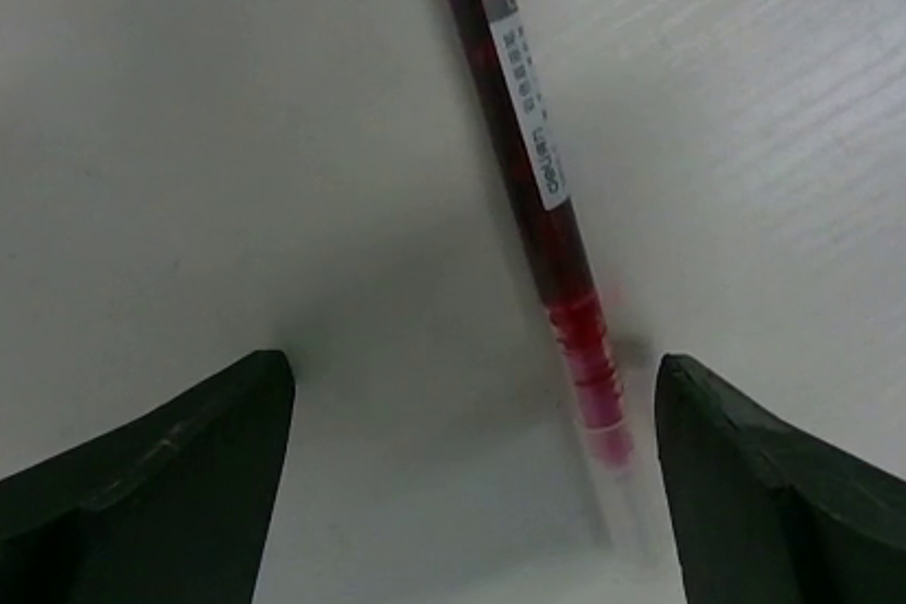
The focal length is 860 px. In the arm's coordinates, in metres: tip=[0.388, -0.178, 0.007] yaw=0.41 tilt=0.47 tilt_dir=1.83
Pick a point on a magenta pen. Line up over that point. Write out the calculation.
Magenta pen: at (508, 110)
Spot straight below the gripper: (468, 362)
Offset right in the image ≈ 0.007 m
Offset up in the image ≈ 0.046 m
Image right, in the arm's axes = (cos(yaw), sin(yaw)) = (cos(0.41), sin(0.41)) = (0.917, 0.399)
Image up, in the arm's axes = (-sin(yaw), cos(yaw)) = (-0.399, 0.917)
Move = offset right × image right + offset up × image up = 0.007 × (0.917, 0.399) + 0.046 × (-0.399, 0.917) = (-0.012, 0.045) m
Target = tip + move = (0.388, -0.178) + (-0.012, 0.045) = (0.376, -0.133) m
Length of the move = √((-0.012)² + 0.045²) = 0.047 m
Lined up to begin with (within 0.02 m)? 0.047 ≥ 0.02, so no
